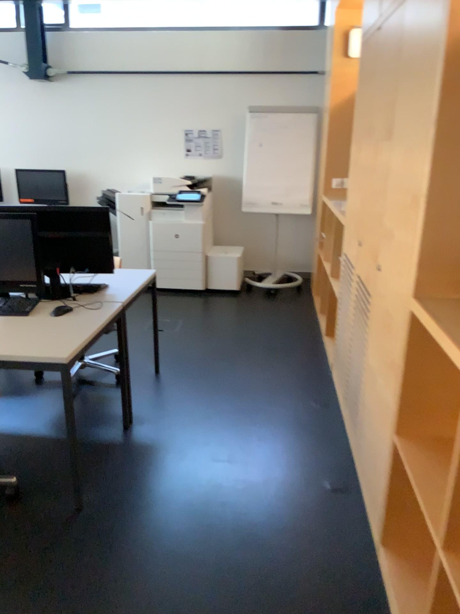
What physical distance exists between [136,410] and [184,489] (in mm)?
779

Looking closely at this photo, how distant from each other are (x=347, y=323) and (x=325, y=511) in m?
1.20

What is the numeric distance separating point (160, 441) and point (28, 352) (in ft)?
3.21

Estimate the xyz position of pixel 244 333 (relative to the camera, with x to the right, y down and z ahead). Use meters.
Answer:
(0.13, 0.28, 4.30)

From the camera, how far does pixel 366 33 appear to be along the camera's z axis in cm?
271

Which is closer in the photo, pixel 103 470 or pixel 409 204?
pixel 409 204

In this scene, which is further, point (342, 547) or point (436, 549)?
point (342, 547)

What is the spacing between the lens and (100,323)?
2.35 m

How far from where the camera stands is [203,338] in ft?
13.7

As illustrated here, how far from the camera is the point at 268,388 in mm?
3326

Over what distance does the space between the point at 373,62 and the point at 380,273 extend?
1.09 metres

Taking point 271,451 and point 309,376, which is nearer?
point 271,451

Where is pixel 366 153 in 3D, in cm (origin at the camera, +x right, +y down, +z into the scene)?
(72, -77, 266)

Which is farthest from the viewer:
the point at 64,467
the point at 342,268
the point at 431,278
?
the point at 342,268

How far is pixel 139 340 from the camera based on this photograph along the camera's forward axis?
4141 millimetres

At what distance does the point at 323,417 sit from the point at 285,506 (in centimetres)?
83

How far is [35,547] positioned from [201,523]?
661 millimetres

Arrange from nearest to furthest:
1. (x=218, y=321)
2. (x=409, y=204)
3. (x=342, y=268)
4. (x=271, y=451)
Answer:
(x=409, y=204) < (x=271, y=451) < (x=342, y=268) < (x=218, y=321)

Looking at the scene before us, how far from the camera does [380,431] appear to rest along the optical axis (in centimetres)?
201

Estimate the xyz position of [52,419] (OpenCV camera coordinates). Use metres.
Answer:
(-0.99, 0.67, 2.86)

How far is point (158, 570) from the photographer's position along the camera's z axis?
190 cm

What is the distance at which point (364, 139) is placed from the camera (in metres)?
2.75

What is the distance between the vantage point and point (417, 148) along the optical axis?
1.67 m
